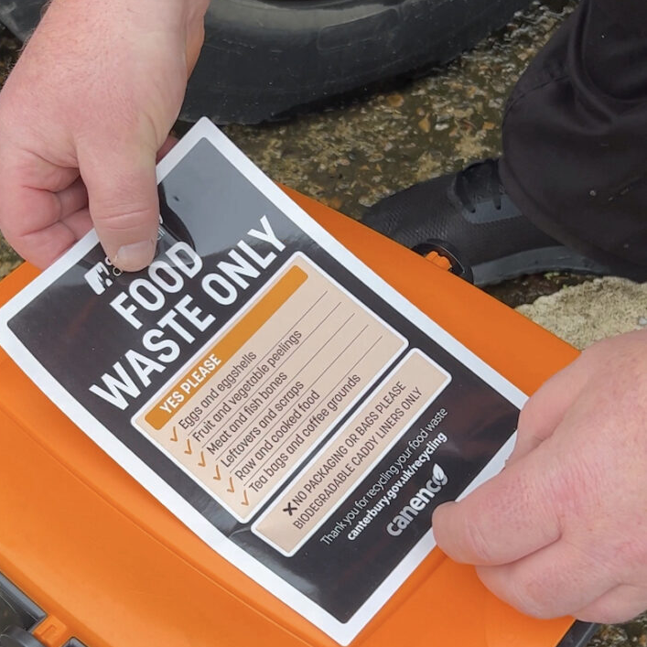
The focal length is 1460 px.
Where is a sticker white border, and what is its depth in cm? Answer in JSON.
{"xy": [156, 481], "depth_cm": 64.1}
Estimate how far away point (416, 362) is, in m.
0.681
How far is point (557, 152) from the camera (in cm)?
86.9
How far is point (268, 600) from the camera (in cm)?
62.7
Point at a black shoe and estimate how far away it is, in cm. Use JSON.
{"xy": [475, 228], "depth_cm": 99.0}
